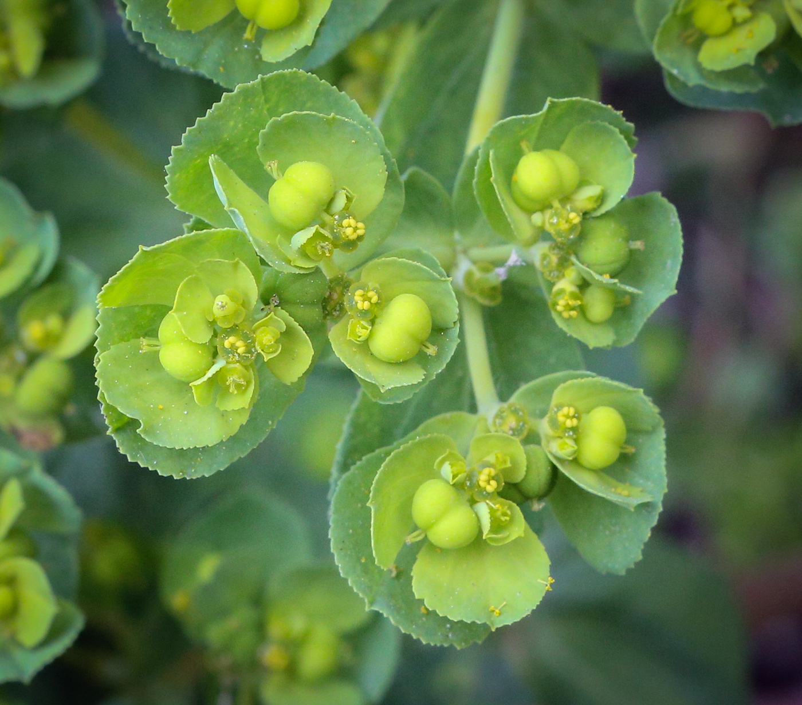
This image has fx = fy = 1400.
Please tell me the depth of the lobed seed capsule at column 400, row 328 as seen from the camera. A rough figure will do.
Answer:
About 6 centimetres from the camera.
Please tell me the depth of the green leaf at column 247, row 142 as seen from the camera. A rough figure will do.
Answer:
About 6 centimetres from the camera.
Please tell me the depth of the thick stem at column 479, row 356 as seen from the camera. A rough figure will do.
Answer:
About 7 centimetres from the camera.
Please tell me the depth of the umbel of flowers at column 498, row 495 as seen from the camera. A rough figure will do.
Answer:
About 7 centimetres from the camera.
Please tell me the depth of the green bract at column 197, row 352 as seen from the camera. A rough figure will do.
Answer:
About 6 centimetres from the camera.
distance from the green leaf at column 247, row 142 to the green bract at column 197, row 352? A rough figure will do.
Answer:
1 centimetre or so.
